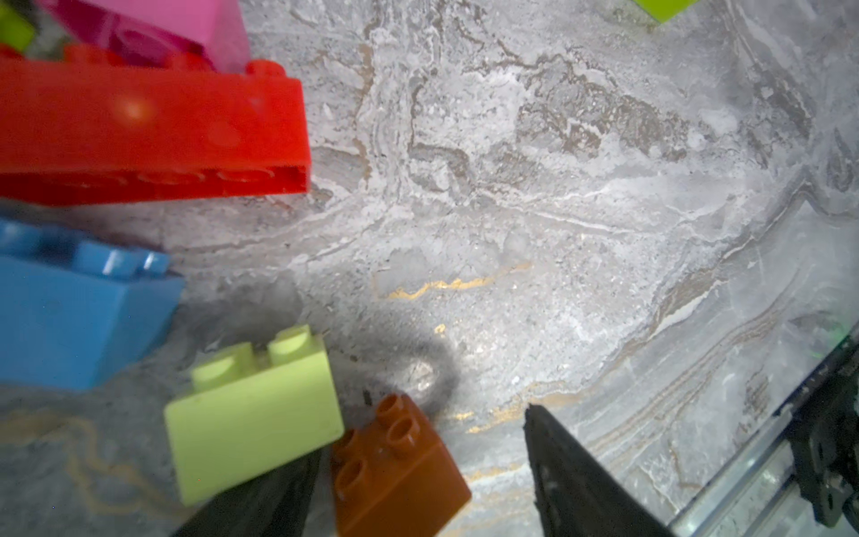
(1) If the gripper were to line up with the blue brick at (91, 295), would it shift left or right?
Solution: Left.
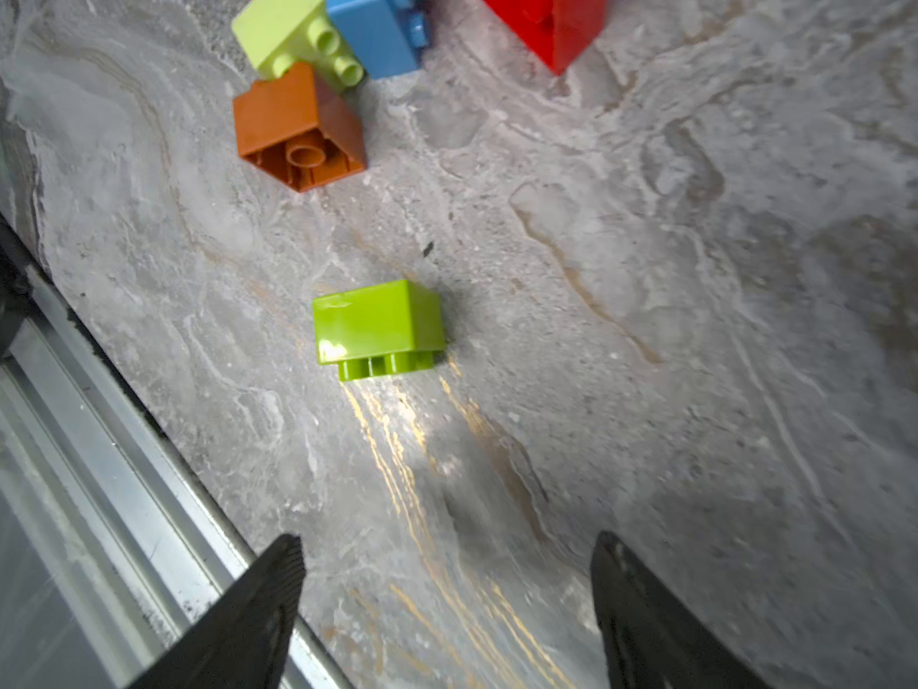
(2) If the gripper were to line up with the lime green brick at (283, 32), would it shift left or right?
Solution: Left.
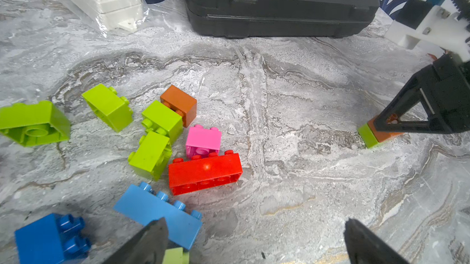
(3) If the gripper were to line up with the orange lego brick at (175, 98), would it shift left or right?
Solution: Left.
